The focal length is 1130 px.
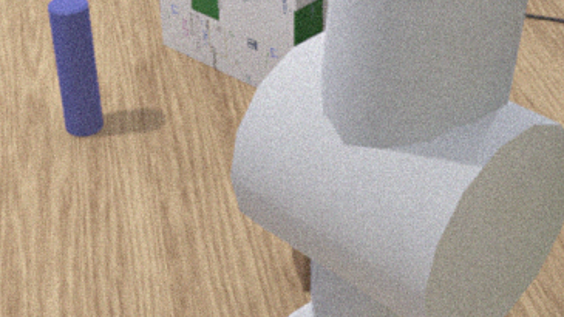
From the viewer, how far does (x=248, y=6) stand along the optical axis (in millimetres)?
701

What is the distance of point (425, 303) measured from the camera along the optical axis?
1.233ft

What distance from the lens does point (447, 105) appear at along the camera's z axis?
14.67 inches

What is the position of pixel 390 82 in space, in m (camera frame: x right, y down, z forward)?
(0.035, -0.025, 0.370)

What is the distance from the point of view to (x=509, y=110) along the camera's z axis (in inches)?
15.28

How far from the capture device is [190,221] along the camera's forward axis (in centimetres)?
62.2

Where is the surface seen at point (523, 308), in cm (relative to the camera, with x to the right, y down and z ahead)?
(11.8, 7.3, 56.4)

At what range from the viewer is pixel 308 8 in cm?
68.2

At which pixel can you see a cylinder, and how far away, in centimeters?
(76, 64), 65.8 centimeters

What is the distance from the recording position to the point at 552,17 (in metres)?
0.796

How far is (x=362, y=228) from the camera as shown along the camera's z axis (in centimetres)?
38.5
